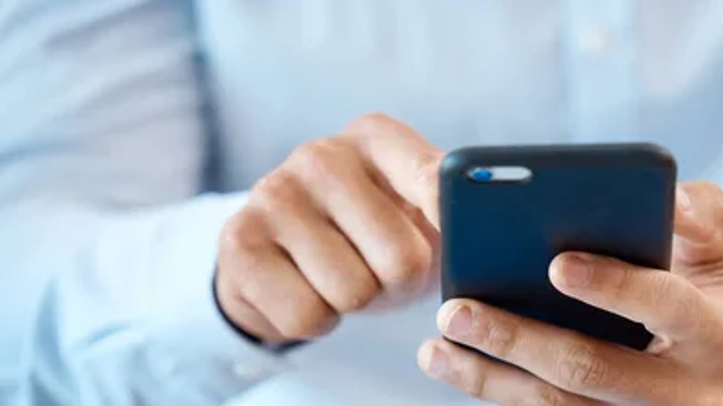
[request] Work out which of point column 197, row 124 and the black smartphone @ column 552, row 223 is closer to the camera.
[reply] the black smartphone @ column 552, row 223
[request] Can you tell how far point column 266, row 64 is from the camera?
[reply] ~88.0 centimetres
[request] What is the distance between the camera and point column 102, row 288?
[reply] ~79.1 centimetres
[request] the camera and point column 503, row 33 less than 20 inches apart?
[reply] no
